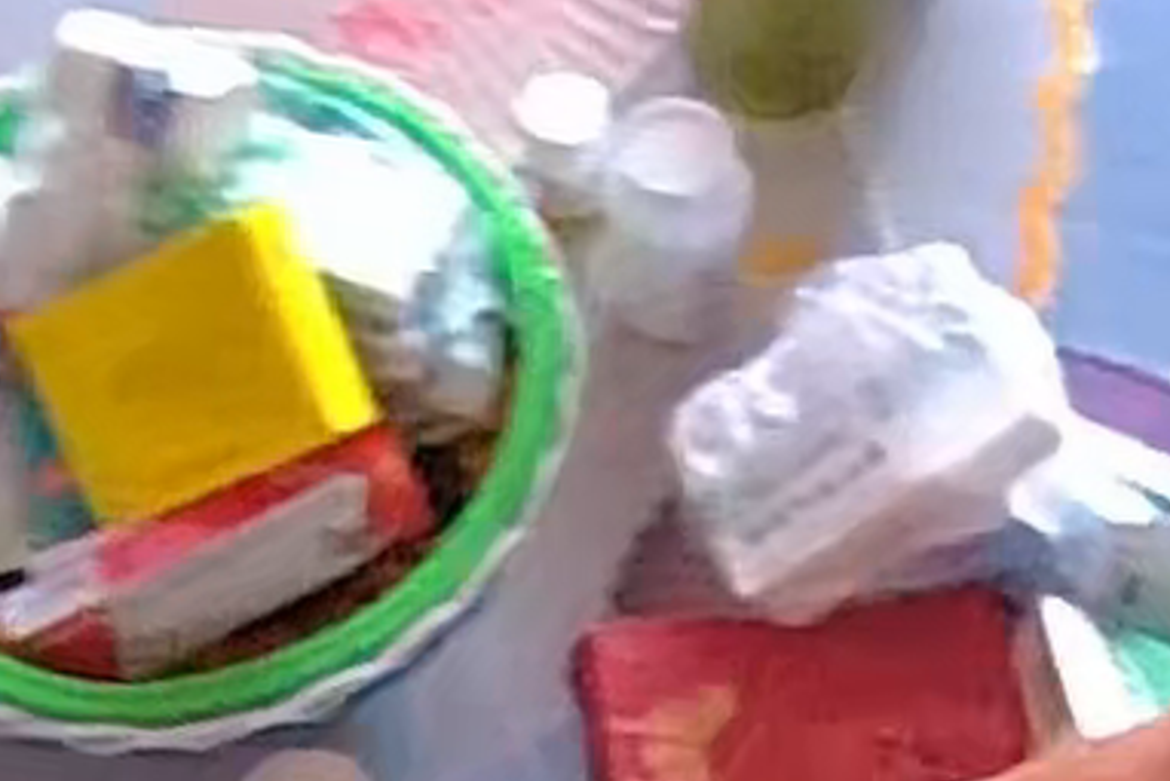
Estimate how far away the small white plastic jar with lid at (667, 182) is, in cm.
83.8
